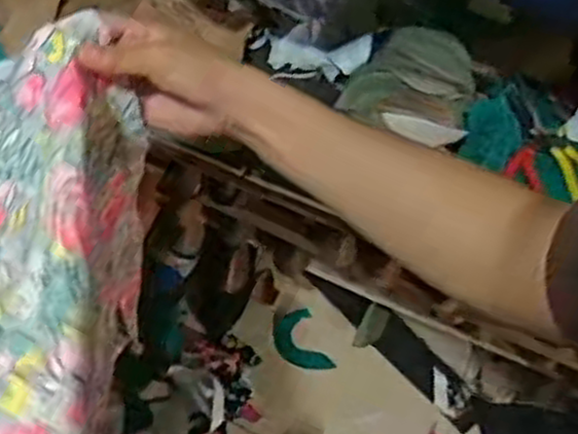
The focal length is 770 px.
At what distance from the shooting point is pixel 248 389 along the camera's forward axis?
1299mm

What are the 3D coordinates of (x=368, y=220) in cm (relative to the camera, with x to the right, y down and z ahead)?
(4.7, 0.1, 47.5)

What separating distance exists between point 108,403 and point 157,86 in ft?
2.792

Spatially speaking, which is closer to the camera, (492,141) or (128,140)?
(128,140)

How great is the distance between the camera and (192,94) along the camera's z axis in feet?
1.553

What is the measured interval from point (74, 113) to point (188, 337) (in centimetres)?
92.9

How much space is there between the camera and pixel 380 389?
1.344 m

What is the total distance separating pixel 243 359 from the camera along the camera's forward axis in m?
1.319

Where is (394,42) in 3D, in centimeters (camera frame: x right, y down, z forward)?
(11.2, -18.8, 83.3)

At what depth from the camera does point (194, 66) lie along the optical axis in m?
0.467

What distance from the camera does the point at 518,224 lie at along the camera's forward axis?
0.431 metres

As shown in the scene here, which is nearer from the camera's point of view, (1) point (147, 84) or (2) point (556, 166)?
(1) point (147, 84)

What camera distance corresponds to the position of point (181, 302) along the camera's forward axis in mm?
1338

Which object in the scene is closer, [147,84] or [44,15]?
[147,84]

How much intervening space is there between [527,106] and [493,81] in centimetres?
4.5

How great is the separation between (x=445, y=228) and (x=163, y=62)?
0.191 meters

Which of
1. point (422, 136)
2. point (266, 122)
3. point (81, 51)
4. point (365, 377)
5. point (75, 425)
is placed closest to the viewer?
point (75, 425)

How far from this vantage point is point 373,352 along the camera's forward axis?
135.6cm

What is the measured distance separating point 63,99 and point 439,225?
0.228 meters

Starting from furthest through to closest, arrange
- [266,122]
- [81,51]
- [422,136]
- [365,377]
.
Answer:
[365,377] → [422,136] → [266,122] → [81,51]

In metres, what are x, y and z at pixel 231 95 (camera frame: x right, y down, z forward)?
(-0.036, -0.076, 0.476)

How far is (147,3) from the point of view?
0.873m

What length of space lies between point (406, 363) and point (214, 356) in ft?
1.052
